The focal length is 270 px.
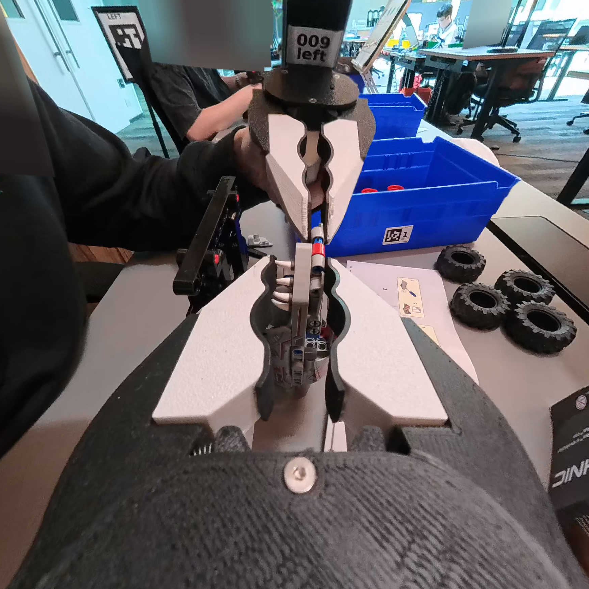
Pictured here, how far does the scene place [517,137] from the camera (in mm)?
2902

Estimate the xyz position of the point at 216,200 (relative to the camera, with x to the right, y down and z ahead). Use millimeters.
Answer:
(-43, -53, 151)

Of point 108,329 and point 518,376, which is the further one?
point 108,329

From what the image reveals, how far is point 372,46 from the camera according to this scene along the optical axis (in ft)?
3.226

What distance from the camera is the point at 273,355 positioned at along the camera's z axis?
177 millimetres

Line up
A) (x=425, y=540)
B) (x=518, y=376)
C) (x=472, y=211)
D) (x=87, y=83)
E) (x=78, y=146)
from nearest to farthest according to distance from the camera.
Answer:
(x=425, y=540) → (x=518, y=376) → (x=78, y=146) → (x=472, y=211) → (x=87, y=83)

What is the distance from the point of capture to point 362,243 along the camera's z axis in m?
0.392

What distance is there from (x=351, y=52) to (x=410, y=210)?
5.385 metres

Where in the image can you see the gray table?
(502, 364)

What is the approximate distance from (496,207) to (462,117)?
15.104 feet

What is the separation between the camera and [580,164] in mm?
1724

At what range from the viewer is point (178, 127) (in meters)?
0.898

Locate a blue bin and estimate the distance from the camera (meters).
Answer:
(432, 213), 0.363 meters

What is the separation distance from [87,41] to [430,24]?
451.1 cm

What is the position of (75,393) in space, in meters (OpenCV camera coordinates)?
(-0.210, 0.094, 0.271)

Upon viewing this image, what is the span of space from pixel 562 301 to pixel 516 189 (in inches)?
13.49

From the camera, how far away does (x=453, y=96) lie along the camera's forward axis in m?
3.084

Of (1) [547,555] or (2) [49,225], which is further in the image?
(2) [49,225]

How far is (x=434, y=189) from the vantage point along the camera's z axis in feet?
1.093
